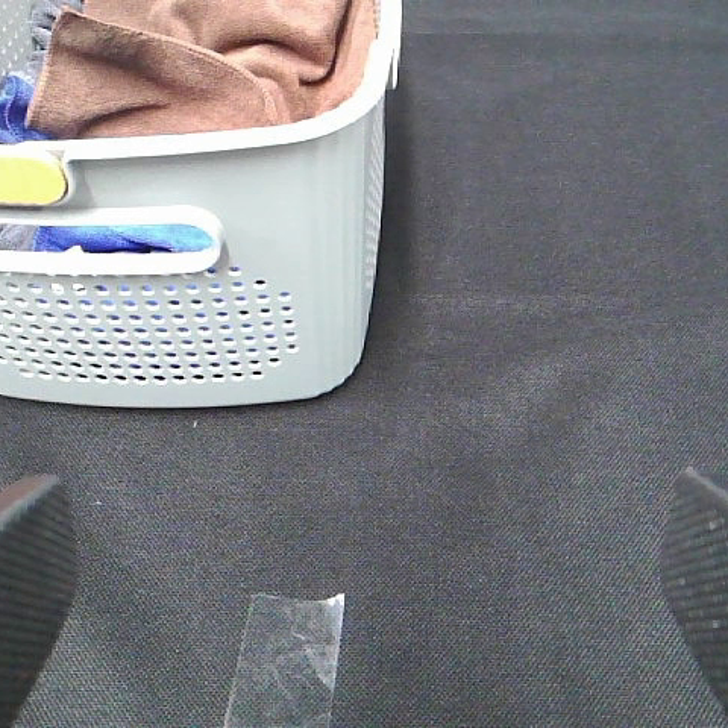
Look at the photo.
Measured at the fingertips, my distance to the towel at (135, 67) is 40.6 cm.
